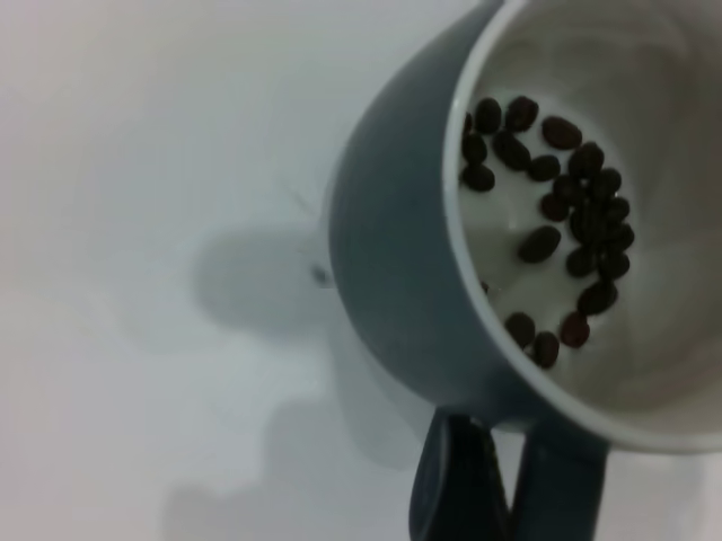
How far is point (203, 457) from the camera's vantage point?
0.188 meters

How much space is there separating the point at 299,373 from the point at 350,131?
0.234 ft

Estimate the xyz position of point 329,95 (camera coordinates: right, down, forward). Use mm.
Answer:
(-7, -52, 198)

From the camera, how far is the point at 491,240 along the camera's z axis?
0.199 m

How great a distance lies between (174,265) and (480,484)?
11.7 cm

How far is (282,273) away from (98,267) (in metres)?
0.049

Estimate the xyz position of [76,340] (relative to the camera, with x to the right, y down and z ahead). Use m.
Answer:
(-0.074, 0.017, 0.184)

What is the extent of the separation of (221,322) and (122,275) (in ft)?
0.096

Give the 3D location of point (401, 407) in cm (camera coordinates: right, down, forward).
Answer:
(1.3, 3.8, 19.8)

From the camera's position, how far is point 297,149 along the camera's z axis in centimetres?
19.6

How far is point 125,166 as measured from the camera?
0.189 m

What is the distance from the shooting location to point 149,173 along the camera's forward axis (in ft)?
0.622

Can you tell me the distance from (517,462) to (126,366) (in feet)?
0.378

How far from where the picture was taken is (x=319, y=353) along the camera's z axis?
19.5 centimetres

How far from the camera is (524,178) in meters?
0.201

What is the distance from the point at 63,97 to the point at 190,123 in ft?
0.111

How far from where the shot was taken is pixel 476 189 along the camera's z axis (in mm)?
198

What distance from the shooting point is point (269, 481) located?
0.191 m
